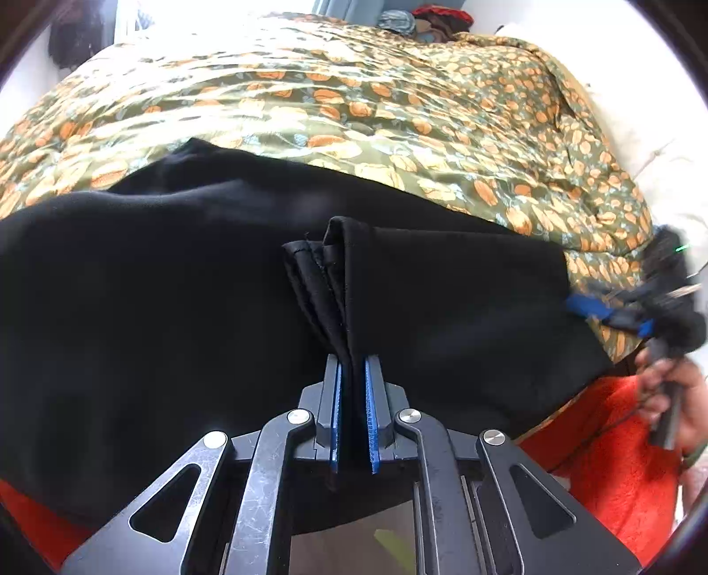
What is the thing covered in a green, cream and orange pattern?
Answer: A quilt or bedspread
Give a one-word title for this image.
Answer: Folding
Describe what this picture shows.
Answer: A gripper's jaws pinch a folded piece of black cloth lying on a patterned quilt, while a hand at the right holds another blurry black device near the cloth.
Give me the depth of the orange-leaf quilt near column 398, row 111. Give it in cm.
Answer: Close to 35.9 centimetres.
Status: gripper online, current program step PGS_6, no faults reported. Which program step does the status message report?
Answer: PGS_6
